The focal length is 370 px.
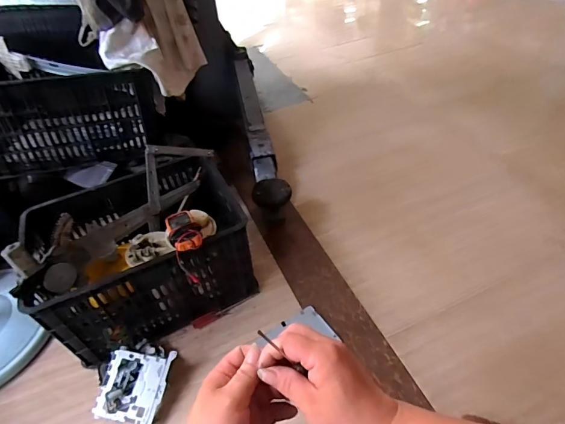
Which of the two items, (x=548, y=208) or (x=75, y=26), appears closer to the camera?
(x=75, y=26)

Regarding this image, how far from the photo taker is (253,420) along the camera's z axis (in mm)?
375

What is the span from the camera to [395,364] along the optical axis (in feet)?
2.889

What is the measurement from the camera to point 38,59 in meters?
1.151

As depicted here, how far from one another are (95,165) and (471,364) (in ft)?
3.957

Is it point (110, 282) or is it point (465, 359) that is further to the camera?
point (465, 359)

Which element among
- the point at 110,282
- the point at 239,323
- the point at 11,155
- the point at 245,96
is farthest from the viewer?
the point at 245,96

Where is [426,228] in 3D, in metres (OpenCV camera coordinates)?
(0.467, 0.054, 1.195)

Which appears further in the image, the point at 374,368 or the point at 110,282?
the point at 374,368

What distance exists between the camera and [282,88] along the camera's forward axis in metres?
2.026

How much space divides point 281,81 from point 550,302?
1659mm

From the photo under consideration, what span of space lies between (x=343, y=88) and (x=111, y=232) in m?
1.506

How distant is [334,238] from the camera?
1.155 m

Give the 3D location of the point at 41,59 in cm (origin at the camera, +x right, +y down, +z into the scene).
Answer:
(-75.2, -47.5, 114.8)

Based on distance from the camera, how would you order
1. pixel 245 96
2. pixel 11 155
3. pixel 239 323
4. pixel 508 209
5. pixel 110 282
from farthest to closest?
1. pixel 245 96
2. pixel 508 209
3. pixel 11 155
4. pixel 239 323
5. pixel 110 282

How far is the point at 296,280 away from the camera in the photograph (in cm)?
110.2

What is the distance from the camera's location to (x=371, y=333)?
37.06 inches

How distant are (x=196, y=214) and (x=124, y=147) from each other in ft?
1.536

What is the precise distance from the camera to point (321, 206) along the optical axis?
1.253 meters

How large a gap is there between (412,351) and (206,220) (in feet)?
1.996

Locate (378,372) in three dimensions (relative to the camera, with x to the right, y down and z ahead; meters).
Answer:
(0.228, 0.381, 0.871)

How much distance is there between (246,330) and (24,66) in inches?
42.02

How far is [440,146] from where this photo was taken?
1586 millimetres
